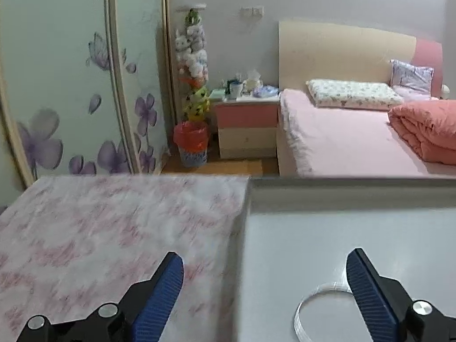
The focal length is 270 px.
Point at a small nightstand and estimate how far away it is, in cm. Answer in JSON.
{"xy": [247, 120], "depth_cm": 190.9}
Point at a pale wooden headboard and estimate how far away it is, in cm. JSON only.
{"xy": [311, 49], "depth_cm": 190.0}
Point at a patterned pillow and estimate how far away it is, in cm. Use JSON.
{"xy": [328, 93], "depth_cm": 170.7}
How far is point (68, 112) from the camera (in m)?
0.876
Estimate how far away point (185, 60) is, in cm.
180.6
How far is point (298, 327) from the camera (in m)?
0.182
